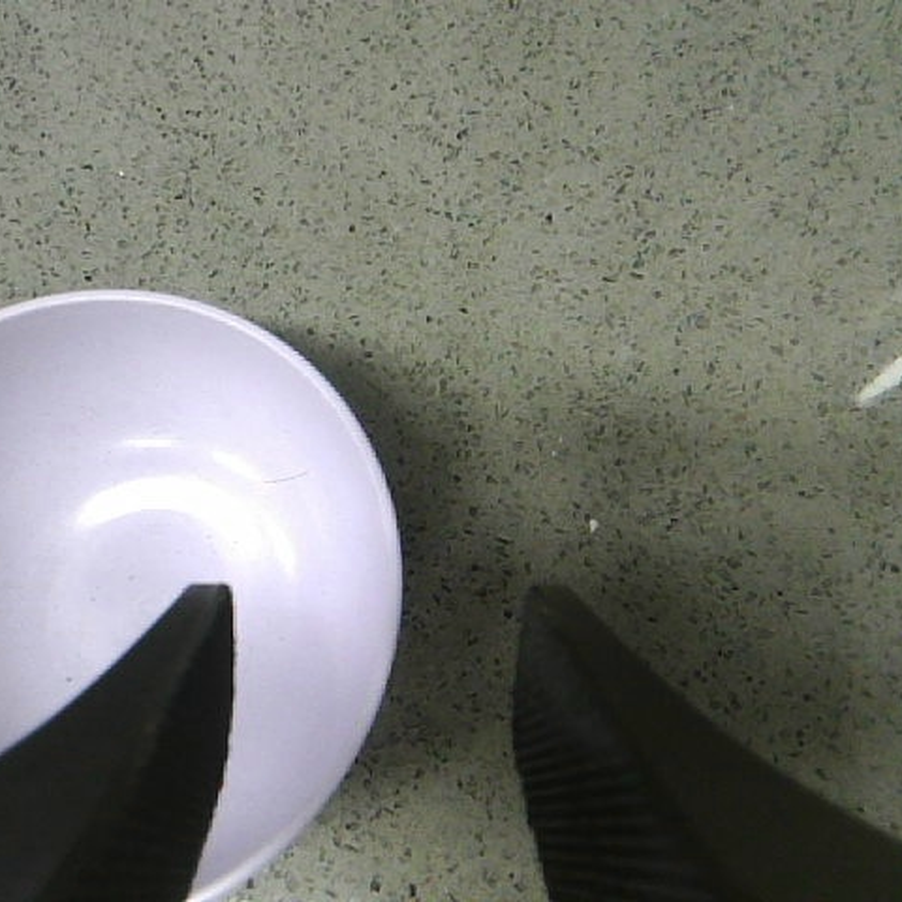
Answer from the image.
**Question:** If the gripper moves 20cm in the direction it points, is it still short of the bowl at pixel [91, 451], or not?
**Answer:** Nope

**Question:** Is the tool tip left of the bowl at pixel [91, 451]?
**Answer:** Nope

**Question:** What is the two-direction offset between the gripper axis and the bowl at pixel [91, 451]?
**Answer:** Left by 7.4cm, down by 2.4cm

